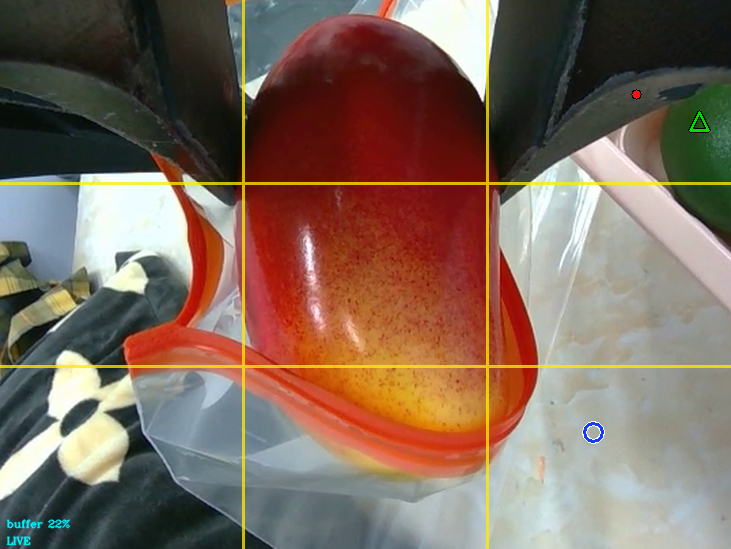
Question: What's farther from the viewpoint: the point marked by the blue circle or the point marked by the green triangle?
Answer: point marked by the blue circle

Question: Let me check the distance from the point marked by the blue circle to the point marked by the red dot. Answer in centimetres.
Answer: 27.2

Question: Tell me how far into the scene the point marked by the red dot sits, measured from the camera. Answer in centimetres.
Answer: 7.5

